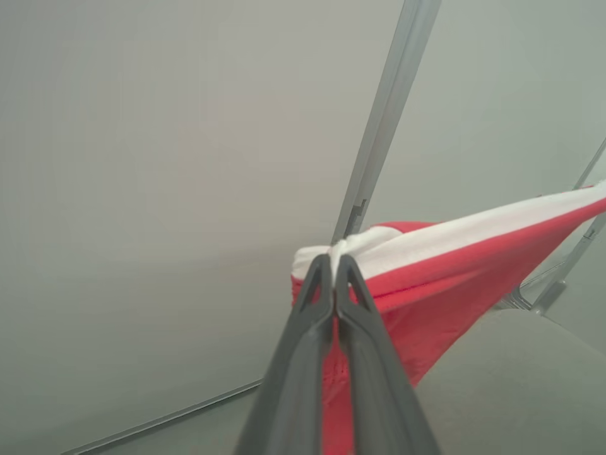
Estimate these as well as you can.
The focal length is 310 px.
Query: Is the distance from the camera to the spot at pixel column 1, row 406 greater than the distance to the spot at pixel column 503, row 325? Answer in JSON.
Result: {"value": false}
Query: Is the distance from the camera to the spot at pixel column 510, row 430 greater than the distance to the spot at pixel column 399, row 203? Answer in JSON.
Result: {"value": false}
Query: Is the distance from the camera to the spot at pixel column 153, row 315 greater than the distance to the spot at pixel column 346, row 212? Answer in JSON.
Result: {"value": false}
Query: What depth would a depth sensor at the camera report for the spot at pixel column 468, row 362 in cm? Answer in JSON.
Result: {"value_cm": 45.7}
